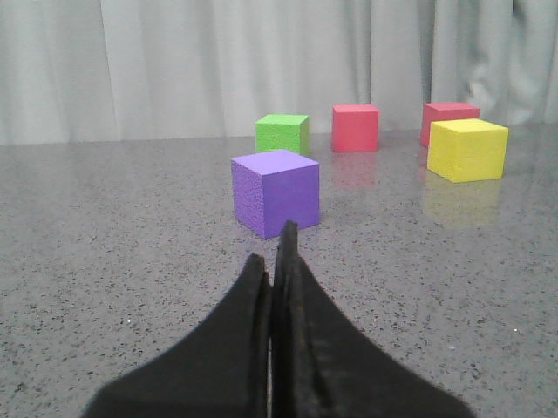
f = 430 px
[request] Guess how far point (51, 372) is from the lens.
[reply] About 23 cm.
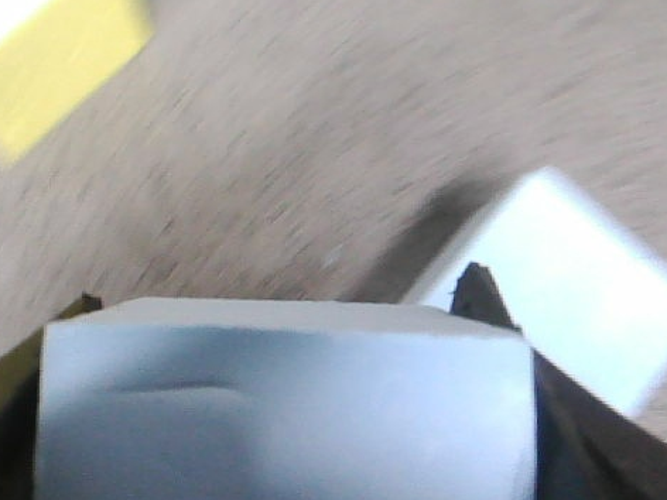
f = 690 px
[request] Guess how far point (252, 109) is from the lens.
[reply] About 25 cm.
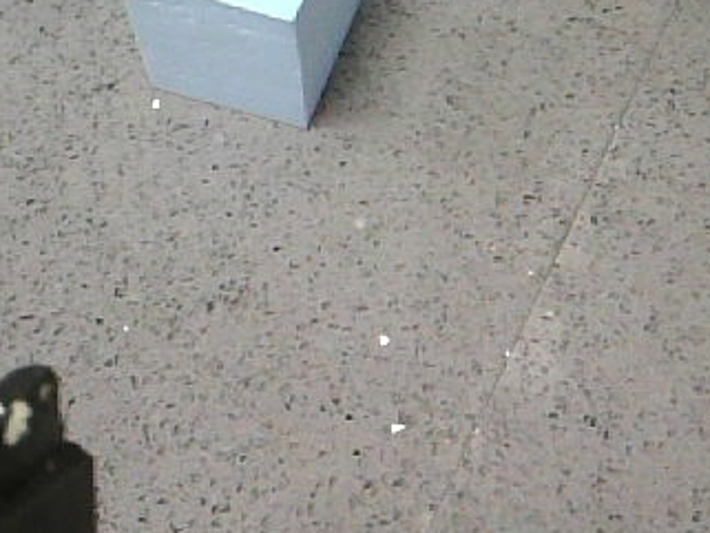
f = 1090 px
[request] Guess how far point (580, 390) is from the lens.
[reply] About 33 cm.
